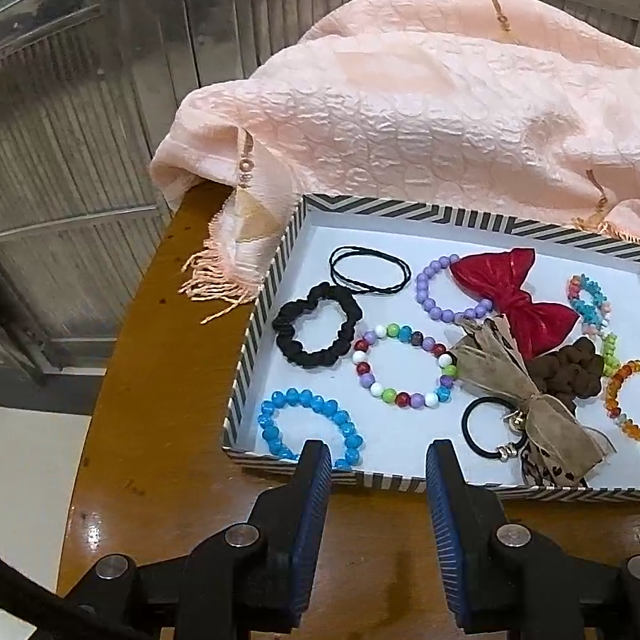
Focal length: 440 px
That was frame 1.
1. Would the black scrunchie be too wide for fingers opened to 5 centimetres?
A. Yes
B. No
A
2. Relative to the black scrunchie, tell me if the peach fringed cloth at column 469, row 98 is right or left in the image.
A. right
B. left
A
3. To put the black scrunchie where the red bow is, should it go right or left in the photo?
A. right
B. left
A
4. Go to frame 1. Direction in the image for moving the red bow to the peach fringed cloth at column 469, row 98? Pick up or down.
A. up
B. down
A
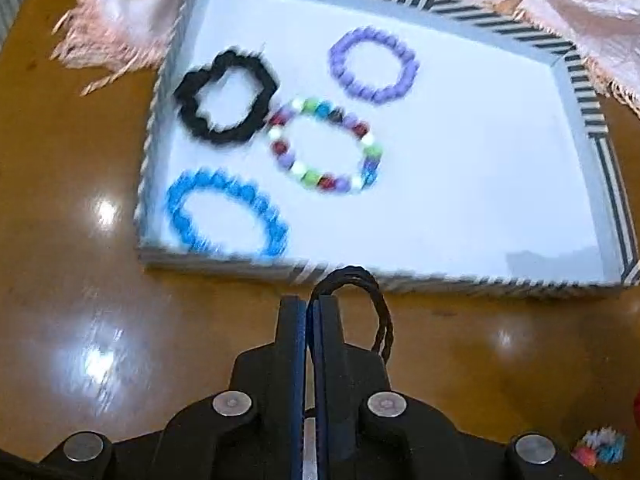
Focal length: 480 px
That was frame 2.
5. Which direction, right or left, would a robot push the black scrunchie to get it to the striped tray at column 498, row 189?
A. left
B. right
B
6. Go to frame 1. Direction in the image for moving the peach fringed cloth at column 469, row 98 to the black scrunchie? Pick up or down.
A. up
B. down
B
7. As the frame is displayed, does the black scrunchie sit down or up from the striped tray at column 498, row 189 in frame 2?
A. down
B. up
B
